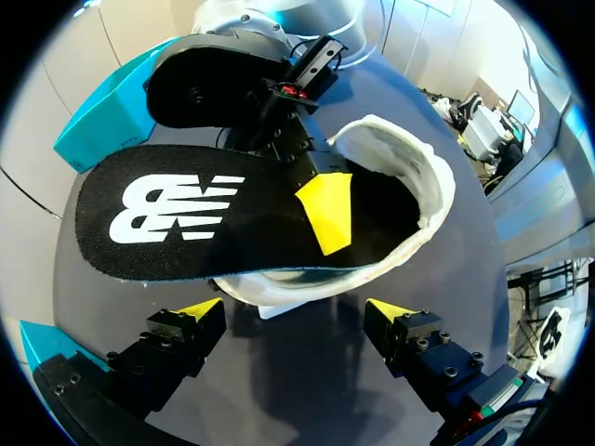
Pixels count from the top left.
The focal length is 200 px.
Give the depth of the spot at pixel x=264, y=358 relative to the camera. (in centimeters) About 16.5 centimeters from the camera.
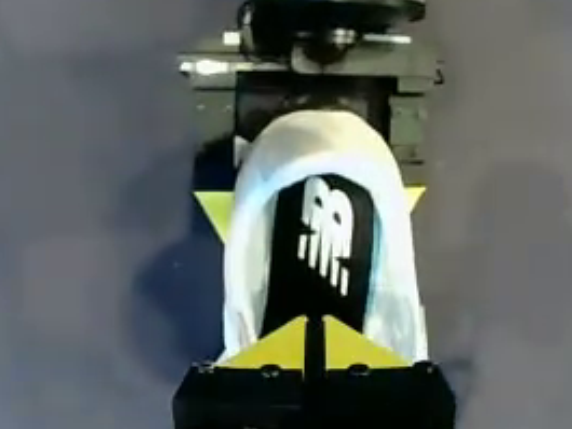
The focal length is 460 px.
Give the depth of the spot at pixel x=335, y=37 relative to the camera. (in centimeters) About 16.3 centimeters from the camera.
